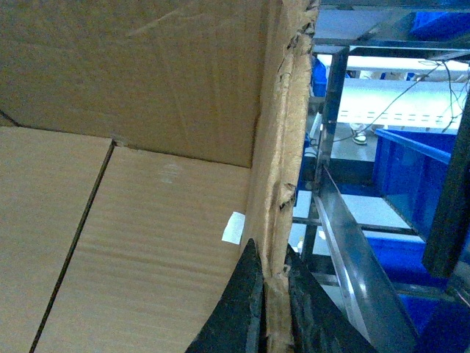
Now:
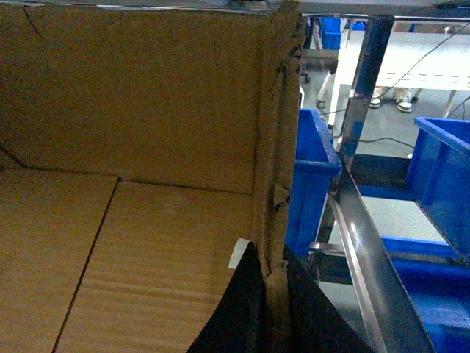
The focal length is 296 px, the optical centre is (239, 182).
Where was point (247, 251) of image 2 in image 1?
on the gripper
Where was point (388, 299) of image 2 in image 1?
[342, 230]
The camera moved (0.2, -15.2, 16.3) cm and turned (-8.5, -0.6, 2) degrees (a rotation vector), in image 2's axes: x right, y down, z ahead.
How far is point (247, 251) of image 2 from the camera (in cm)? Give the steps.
Match in image 1: it moves with the camera, so can't triangulate
Estimated depth: about 8.1 cm
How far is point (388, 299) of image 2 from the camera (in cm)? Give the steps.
Match in image 1: (342, 230)
Lens distortion: small
Without the rotation = (342, 230) rotated by (8.5, 0.6, -2) degrees = (345, 182)
Parallax in y = 182 - 299 = -117 px
Pixels from centre = 182 - 182 = 0 px
Depth = (focal length * move down - pixels from centre * move ahead) / parallax = (296 * (-15.2) - 0 * 16.3) / (-117) = (-4499.2 - 0) / (-117) = -4499.2 / (-117) = 38.5 cm
